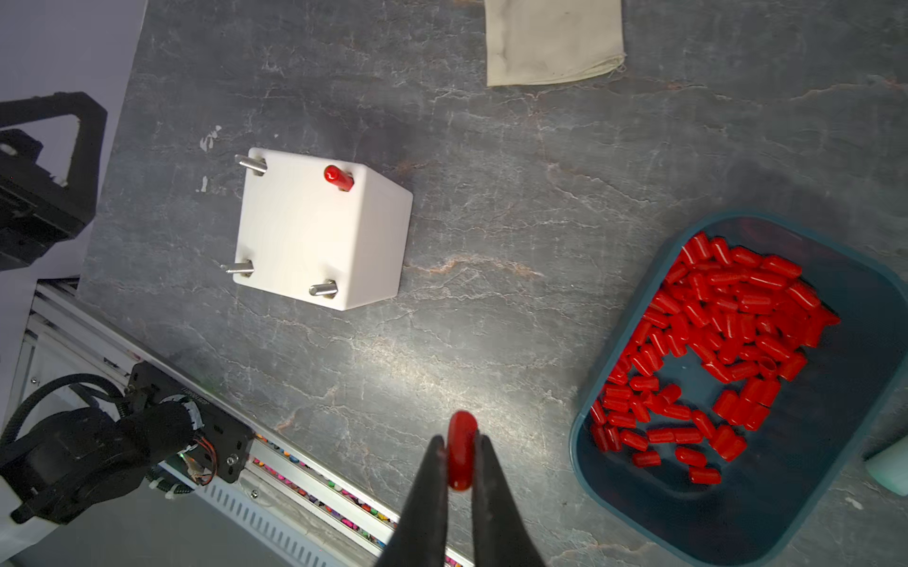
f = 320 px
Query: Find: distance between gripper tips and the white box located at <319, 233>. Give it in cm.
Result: 20.7 centimeters
